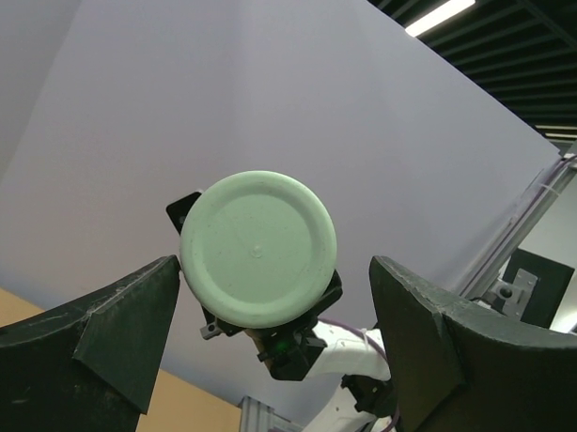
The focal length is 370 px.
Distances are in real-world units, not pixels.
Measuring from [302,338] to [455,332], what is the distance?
0.386 meters

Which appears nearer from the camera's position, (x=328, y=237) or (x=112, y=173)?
(x=328, y=237)

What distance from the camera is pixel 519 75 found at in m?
2.740

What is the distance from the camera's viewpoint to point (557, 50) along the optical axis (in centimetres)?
226.3

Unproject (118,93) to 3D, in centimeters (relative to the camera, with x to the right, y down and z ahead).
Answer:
(-34.6, -25.0, 74.8)

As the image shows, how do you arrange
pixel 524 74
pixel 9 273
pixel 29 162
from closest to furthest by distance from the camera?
1. pixel 29 162
2. pixel 9 273
3. pixel 524 74

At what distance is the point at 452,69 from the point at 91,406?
833mm

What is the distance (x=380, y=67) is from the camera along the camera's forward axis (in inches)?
29.06

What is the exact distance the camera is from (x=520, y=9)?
7.140 ft

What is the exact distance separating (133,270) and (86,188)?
212 mm

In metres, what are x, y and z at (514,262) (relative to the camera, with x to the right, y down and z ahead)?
(0.561, 0.116, 0.904)

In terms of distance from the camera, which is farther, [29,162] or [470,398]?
[29,162]

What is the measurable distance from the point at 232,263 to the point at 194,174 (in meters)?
0.685

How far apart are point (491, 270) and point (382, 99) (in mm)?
466

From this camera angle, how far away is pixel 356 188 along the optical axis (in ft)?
2.640

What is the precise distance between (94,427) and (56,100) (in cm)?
84.5

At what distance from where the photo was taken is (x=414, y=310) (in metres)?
0.099

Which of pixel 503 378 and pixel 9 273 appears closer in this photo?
pixel 503 378

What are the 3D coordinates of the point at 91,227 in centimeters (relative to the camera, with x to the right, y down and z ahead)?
(-44.8, 2.7, 83.2)

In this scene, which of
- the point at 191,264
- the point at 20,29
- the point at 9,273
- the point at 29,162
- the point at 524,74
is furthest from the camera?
the point at 524,74

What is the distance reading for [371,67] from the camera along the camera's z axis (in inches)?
29.04

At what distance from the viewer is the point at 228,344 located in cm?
92.2

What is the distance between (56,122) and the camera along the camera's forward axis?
0.767 metres
